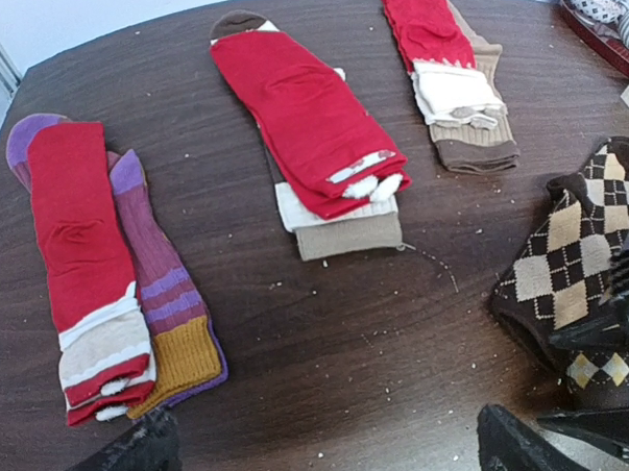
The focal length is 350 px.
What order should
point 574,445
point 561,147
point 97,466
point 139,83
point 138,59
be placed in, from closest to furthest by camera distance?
point 97,466, point 574,445, point 561,147, point 139,83, point 138,59

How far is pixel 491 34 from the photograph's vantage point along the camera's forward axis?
1.254 feet

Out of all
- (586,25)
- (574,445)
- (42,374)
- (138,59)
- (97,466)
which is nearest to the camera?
(97,466)

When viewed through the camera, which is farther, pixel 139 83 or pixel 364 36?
pixel 364 36

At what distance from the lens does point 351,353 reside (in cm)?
21.2

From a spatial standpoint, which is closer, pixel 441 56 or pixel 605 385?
pixel 605 385

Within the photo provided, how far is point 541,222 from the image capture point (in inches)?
9.97

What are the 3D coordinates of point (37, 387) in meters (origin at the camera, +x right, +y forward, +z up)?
(-0.216, 0.195, -0.114)

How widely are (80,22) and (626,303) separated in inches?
24.69

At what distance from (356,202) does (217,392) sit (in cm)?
15.7

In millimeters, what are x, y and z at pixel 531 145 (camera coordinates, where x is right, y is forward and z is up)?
(211, 292, 91)

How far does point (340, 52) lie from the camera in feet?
1.133

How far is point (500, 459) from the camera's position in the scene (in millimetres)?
74

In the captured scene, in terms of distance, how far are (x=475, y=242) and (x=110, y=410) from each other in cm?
27.6

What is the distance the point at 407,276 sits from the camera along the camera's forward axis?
0.771ft

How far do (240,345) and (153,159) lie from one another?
0.588 feet

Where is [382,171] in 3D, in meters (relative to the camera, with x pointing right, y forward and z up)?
(0.050, 0.253, 0.047)

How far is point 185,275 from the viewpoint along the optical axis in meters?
0.227

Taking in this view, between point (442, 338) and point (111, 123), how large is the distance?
35.8cm

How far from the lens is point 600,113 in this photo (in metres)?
0.325

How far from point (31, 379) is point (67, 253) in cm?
10.6

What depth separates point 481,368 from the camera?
0.205m

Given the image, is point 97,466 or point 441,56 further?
point 441,56
